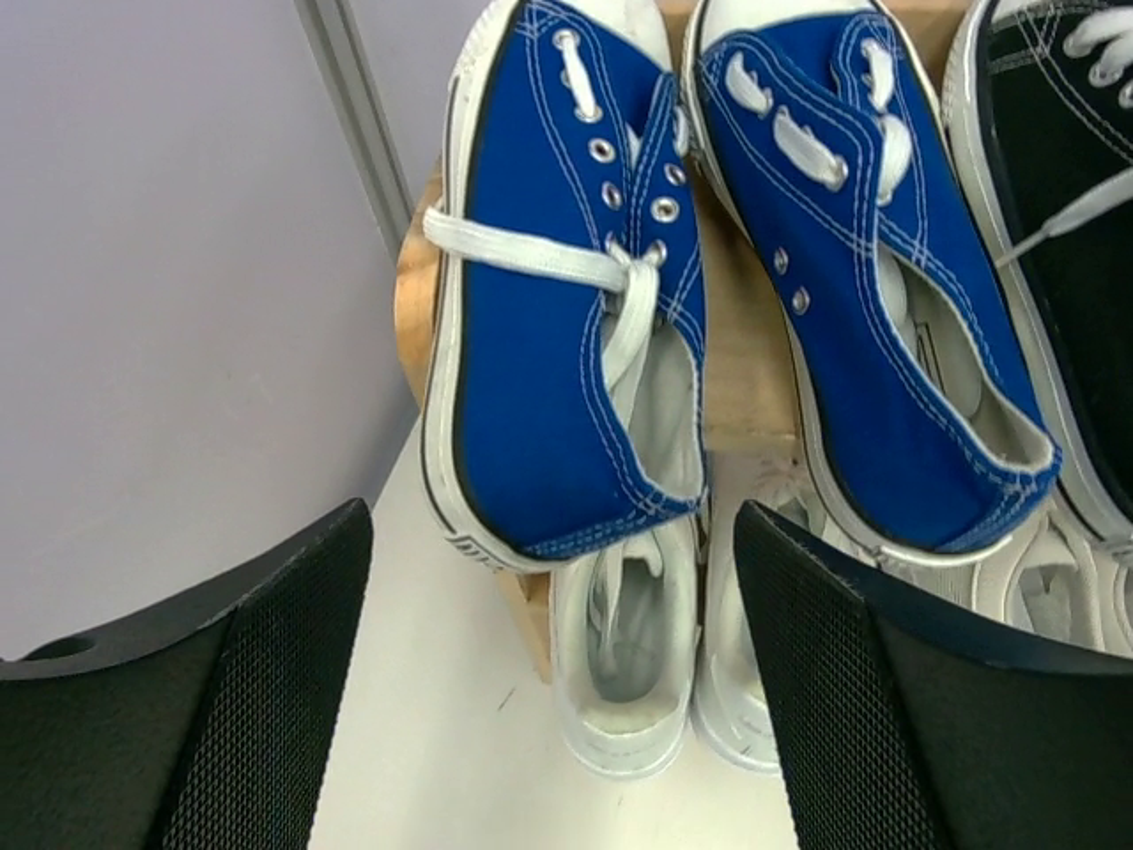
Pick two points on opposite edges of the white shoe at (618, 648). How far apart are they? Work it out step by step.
Physical size ≈ 6.9 cm
Opposite edges: (553, 648), (694, 648)
Size in the image = 694 − 553 = 141 px
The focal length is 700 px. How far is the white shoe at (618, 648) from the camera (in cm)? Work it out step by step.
Distance = focal length × physical size ÷ size in the image = 700 × 6.9 ÷ 141 = 34.3 cm
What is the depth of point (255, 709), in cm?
8.8
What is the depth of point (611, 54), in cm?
24.8
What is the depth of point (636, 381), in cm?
20.9
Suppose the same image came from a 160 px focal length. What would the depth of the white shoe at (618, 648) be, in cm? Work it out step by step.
Distance = focal length × physical size ÷ size in the image = 160 × 6.9 ÷ 141 = 7.8 cm
